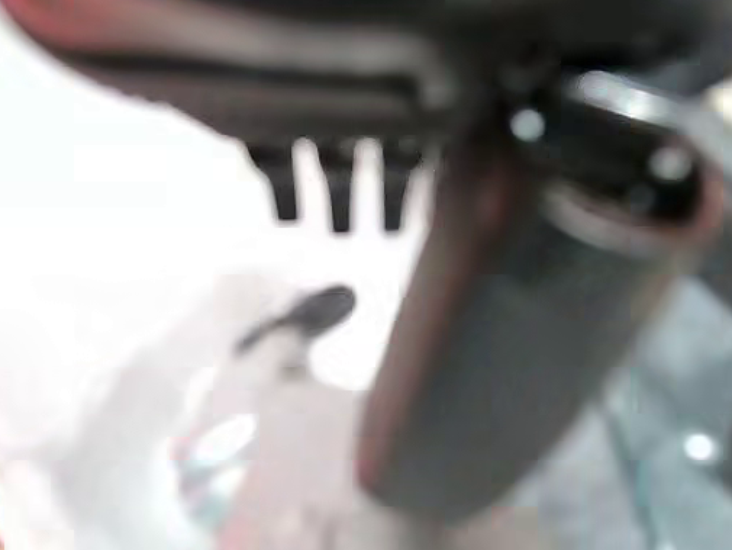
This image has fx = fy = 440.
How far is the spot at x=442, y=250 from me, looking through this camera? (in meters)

Roughly 0.091 m.

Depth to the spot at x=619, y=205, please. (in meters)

Roughly 0.067 m.

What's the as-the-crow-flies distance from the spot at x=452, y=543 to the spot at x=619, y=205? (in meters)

Roughly 0.151 m.

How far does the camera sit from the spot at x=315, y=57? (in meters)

Roughly 0.052 m.

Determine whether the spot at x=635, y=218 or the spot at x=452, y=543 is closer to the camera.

The spot at x=635, y=218.

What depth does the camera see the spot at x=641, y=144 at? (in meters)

Roughly 0.065 m.

